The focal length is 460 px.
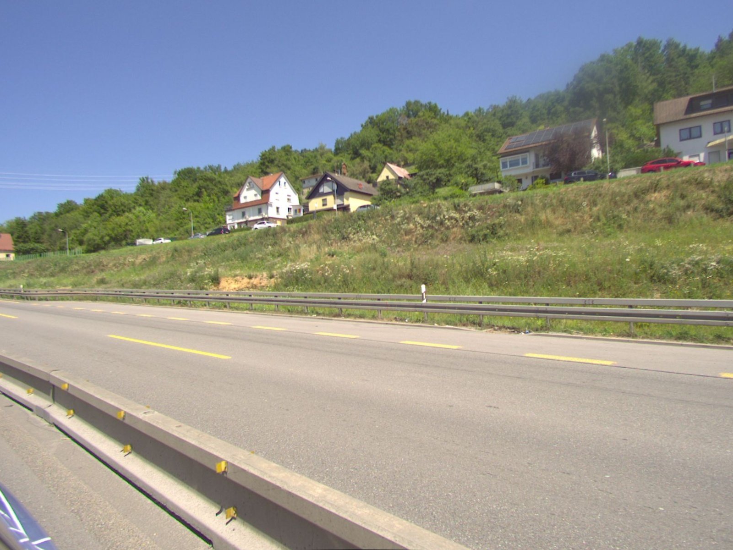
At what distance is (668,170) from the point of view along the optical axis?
123ft

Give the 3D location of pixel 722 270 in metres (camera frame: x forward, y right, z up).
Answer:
(13.68, 10.65, 0.14)

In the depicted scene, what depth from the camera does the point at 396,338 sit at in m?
11.6

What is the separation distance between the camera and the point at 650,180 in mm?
34388

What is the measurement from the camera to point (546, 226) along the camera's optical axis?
3423 centimetres

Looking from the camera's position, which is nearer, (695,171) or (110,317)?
(110,317)

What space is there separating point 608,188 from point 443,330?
27.5 m

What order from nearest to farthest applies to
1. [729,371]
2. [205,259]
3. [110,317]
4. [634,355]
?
1. [729,371]
2. [634,355]
3. [110,317]
4. [205,259]

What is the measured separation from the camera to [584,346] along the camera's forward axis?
9.77 m

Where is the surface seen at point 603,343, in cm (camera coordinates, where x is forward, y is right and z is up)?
(1019, 527, -148)

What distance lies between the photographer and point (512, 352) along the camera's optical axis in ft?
29.5

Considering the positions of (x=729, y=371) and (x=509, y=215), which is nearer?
(x=729, y=371)

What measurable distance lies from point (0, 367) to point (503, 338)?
9783 millimetres

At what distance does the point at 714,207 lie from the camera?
93.4 ft

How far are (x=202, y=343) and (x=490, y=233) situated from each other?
2851cm

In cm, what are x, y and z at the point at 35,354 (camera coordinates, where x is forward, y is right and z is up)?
(962, -694, -162)

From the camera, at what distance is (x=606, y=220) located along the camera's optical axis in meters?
31.9

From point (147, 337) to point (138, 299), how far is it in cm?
1877

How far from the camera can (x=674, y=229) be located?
2854 cm

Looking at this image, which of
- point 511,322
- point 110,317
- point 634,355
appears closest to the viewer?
point 634,355

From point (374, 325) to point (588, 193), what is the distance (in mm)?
27906

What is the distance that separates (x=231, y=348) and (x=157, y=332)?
4.82m

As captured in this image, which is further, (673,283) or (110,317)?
(110,317)
